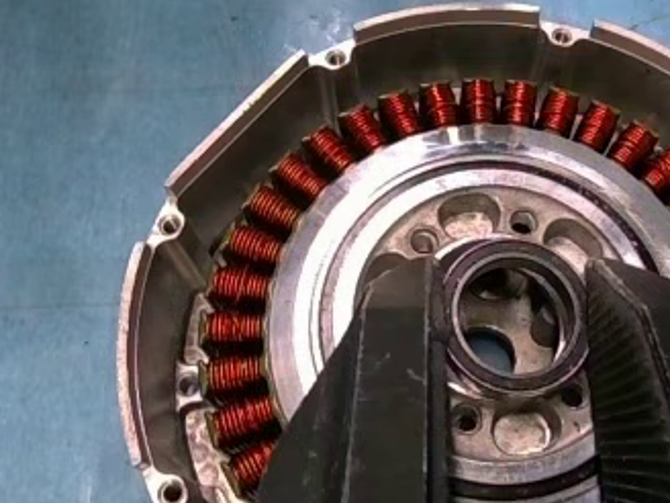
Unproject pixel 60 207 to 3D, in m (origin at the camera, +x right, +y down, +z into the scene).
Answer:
(-0.048, -0.008, 0.147)

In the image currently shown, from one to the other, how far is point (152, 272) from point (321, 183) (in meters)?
0.026

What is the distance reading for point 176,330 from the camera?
0.368ft

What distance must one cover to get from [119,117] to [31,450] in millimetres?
60

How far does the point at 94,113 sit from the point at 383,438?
0.108 m

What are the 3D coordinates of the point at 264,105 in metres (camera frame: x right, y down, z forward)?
(-0.010, -0.020, 0.113)

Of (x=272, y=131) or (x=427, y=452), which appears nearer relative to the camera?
(x=427, y=452)

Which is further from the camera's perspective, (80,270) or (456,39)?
(80,270)

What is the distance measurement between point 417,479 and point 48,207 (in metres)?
0.105

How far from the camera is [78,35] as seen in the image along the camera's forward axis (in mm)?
160

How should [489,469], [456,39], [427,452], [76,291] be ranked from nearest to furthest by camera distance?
[427,452] < [489,469] < [456,39] < [76,291]

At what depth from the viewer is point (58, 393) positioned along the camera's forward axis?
0.442ft

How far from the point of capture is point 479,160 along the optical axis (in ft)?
0.366

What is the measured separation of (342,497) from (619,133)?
0.077 meters

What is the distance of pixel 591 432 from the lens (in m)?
0.094

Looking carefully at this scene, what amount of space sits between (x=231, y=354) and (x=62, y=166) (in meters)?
0.059

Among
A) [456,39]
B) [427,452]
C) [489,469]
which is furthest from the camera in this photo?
[456,39]

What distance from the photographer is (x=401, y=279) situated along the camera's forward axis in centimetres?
9.1

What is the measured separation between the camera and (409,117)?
0.116 meters

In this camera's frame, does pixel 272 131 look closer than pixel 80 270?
Yes

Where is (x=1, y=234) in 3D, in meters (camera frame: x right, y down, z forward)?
(-0.057, -0.003, 0.145)

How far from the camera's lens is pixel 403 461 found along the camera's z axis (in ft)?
0.207

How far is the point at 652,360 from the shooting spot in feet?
0.234
